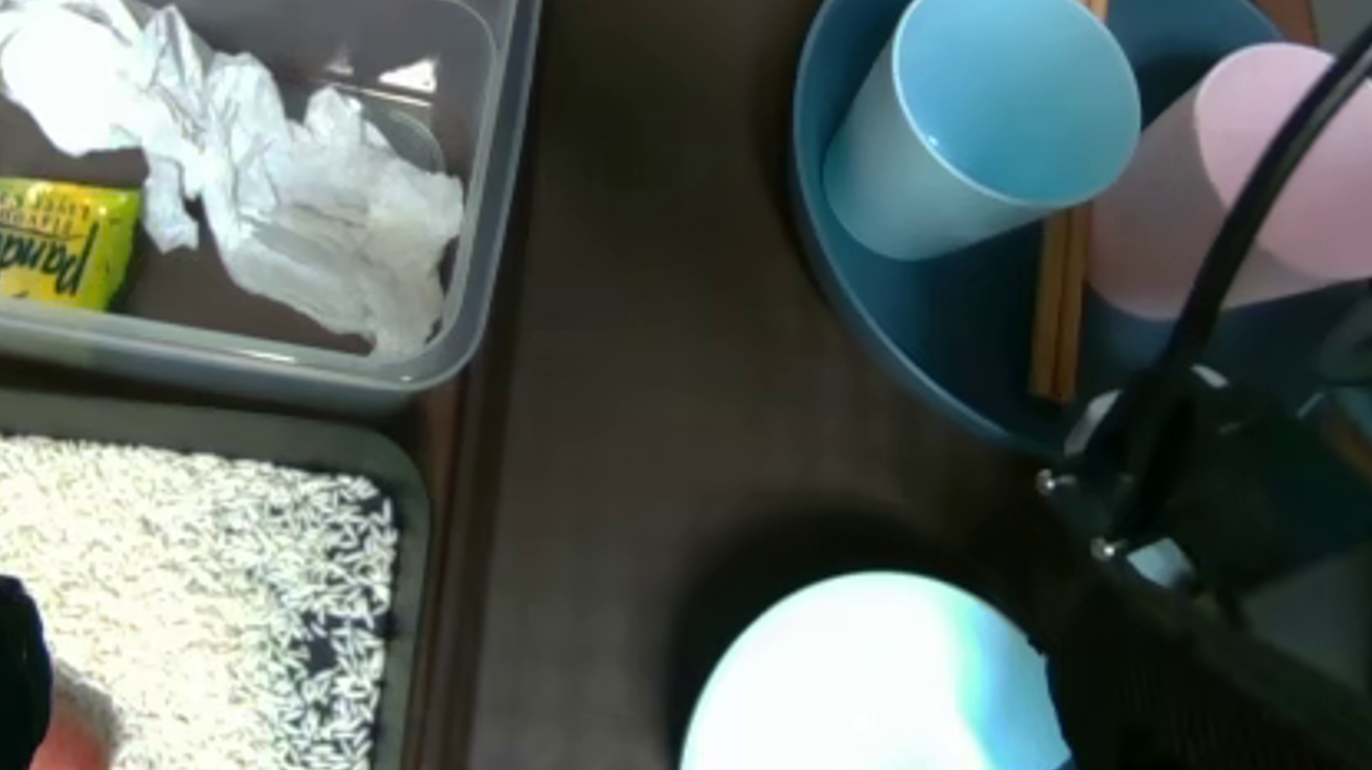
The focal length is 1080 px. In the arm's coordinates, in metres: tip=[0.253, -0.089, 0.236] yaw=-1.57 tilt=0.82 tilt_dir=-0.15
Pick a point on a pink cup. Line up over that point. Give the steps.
Pink cup: pixel (1343, 229)
Where the gripper would land: (405, 638)
Offset right in the picture ≈ 0.265 m
Offset up in the picture ≈ 0.114 m
Picture right, in the arm's axes = (cos(yaw), sin(yaw)) = (cos(-1.57), sin(-1.57)) = (0.001, -1.000)
Picture up, in the arm's axes = (-sin(yaw), cos(yaw)) = (1.000, 0.001)
Move = offset right × picture right + offset up × picture up = 0.265 × (0.001, -1.000) + 0.114 × (1.000, 0.001) = (0.114, -0.265) m
Target = tip + move = (0.253, -0.089) + (0.114, -0.265) = (0.367, -0.354) m
Length of the move = √(0.114² + (-0.265)²) = 0.288 m
Lined up already (within 0.02 m)? 0.288 ≥ 0.02, so no
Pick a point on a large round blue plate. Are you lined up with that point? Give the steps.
Large round blue plate: pixel (940, 312)
Where the gripper would land: (405, 638)
Offset right in the picture ≈ 0.179 m
Offset up in the picture ≈ 0.108 m
Picture right, in the arm's axes = (cos(yaw), sin(yaw)) = (cos(-1.57), sin(-1.57)) = (0.001, -1.000)
Picture up, in the arm's axes = (-sin(yaw), cos(yaw)) = (1.000, 0.001)
Move = offset right × picture right + offset up × picture up = 0.179 × (0.001, -1.000) + 0.108 × (1.000, 0.001) = (0.108, -0.179) m
Target = tip + move = (0.253, -0.089) + (0.108, -0.179) = (0.361, -0.268) m
Length of the move = √(0.108² + (-0.179)²) = 0.209 m
Lined up (within 0.02 m)? 0.209 ≥ 0.02, so no
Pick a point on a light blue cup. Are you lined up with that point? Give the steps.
Light blue cup: pixel (990, 127)
Where the gripper would land: (405, 638)
Offset right in the picture ≈ 0.183 m
Offset up in the picture ≈ 0.161 m
Picture right, in the arm's axes = (cos(yaw), sin(yaw)) = (cos(-1.57), sin(-1.57)) = (0.001, -1.000)
Picture up, in the arm's axes = (-sin(yaw), cos(yaw)) = (1.000, 0.001)
Move = offset right × picture right + offset up × picture up = 0.183 × (0.001, -1.000) + 0.161 × (1.000, 0.001) = (0.161, -0.183) m
Target = tip + move = (0.253, -0.089) + (0.161, -0.183) = (0.414, -0.272) m
Length of the move = √(0.161² + (-0.183)²) = 0.244 m
Lined up (within 0.02 m)? 0.244 ≥ 0.02, so no
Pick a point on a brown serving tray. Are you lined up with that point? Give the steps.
Brown serving tray: pixel (705, 464)
Where the gripper would land: (405, 638)
Offset right in the picture ≈ 0.094 m
Offset up in the picture ≈ 0.054 m
Picture right, in the arm's axes = (cos(yaw), sin(yaw)) = (cos(-1.57), sin(-1.57)) = (0.001, -1.000)
Picture up, in the arm's axes = (-sin(yaw), cos(yaw)) = (1.000, 0.001)
Move = offset right × picture right + offset up × picture up = 0.094 × (0.001, -1.000) + 0.054 × (1.000, 0.001) = (0.054, -0.094) m
Target = tip + move = (0.253, -0.089) + (0.054, -0.094) = (0.307, -0.183) m
Length of the move = √(0.054² + (-0.094)²) = 0.108 m
Lined up (within 0.02 m)? 0.108 ≥ 0.02, so no
